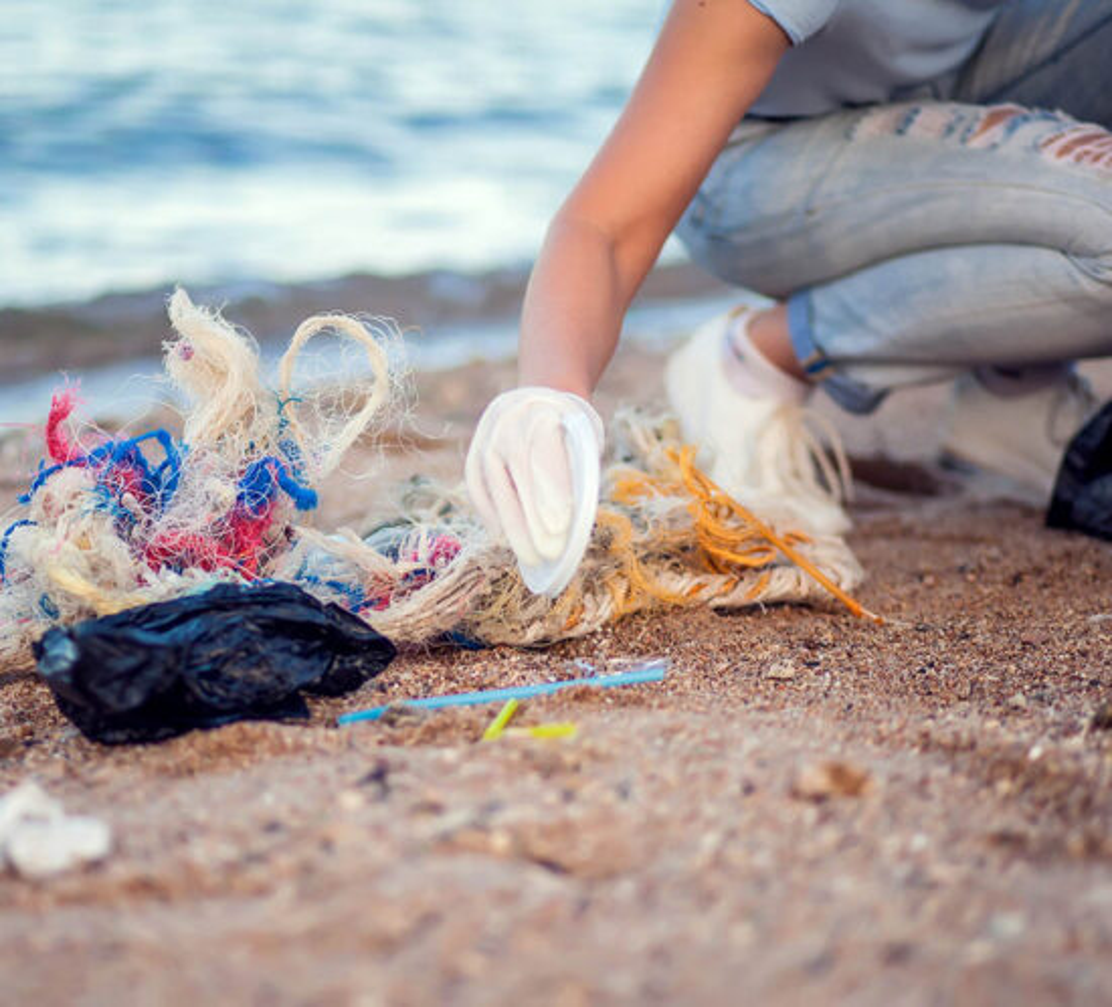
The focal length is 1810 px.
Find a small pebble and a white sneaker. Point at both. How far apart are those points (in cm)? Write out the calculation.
Small pebble: at (831, 781), depth ≈ 90.7 cm
White sneaker: at (755, 429), depth ≈ 148.7 cm
Gap across the image ≈ 20.2 cm
Depth gap = 148.7 - 90.7 = 58.0 cm
Straight-line distance = √(gap across the image² + depth gap²) = √(20.2² + 58.0²) = 61.4 cm
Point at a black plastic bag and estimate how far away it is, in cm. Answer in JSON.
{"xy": [205, 660], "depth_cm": 100.4}
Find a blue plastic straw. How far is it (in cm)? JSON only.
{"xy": [514, 690], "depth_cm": 107.6}
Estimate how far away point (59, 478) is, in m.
1.13
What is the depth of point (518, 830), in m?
0.87
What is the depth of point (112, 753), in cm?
100.0
